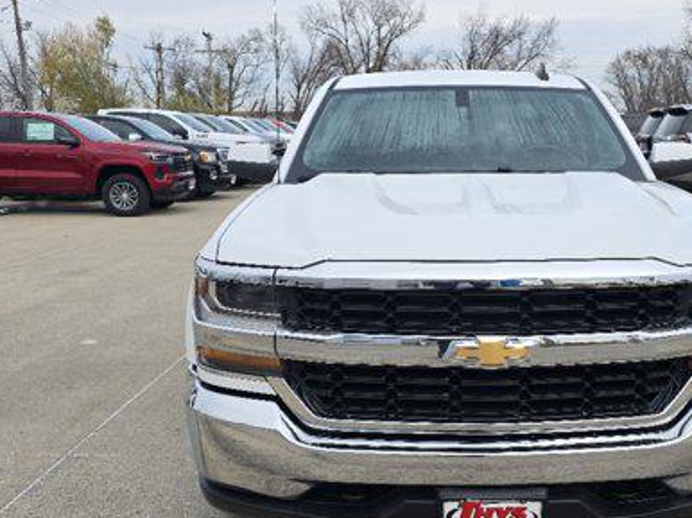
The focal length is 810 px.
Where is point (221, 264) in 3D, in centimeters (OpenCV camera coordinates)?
(-38, 2, 256)

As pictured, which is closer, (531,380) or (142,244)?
(531,380)

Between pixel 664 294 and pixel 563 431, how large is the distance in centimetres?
51

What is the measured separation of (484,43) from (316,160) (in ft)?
241

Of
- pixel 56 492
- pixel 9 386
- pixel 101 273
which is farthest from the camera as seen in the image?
pixel 101 273

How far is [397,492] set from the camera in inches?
95.5

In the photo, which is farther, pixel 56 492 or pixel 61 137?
pixel 61 137

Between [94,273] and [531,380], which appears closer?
[531,380]

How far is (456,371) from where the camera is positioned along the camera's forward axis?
2.37 meters

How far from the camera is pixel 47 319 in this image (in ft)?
22.9

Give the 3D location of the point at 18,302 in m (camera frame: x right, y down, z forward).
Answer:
(-2.96, 0.40, 7.75)

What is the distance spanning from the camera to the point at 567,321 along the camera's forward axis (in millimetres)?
2330

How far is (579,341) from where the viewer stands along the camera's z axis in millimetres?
2290

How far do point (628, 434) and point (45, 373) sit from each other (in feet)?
13.7

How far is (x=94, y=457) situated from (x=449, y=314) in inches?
94.1

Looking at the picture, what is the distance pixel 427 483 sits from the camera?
2.36 m

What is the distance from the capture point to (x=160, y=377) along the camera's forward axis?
5.25 metres

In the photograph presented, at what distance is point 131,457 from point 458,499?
2135mm

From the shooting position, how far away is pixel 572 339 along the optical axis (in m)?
2.29

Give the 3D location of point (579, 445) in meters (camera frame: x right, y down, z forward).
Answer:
(0.70, 0.55, 2.33)

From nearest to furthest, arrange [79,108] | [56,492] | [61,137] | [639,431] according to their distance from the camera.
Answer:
[639,431] < [56,492] < [61,137] < [79,108]

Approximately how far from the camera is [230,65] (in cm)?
7156

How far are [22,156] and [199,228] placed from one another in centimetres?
412
